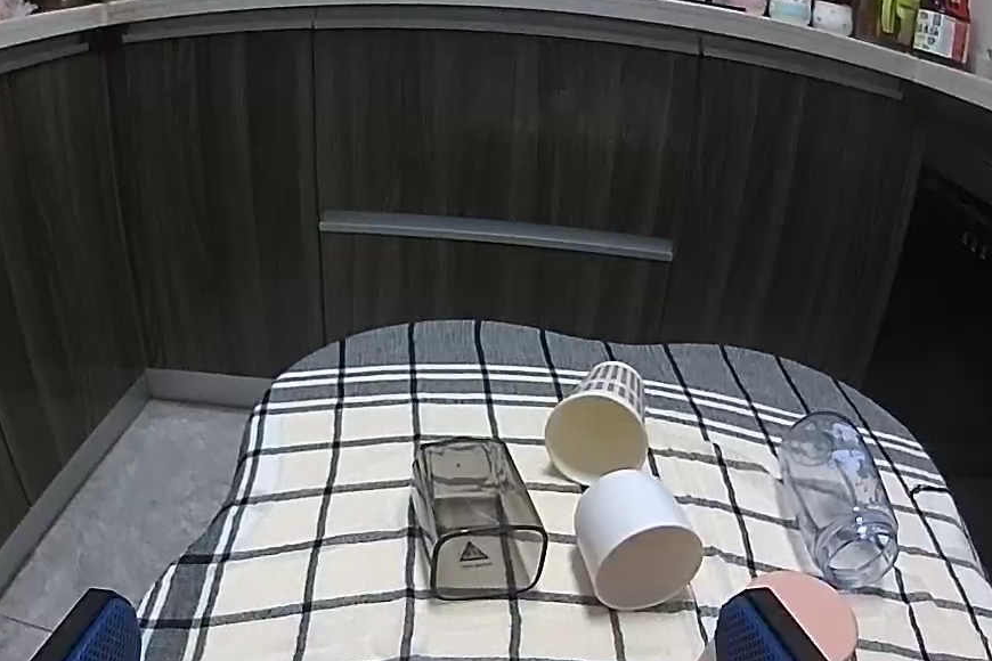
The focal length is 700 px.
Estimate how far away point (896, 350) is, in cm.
98.2
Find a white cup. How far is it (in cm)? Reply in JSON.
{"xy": [641, 551], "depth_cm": 37.1}
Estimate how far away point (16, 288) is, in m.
0.899
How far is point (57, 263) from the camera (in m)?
0.995
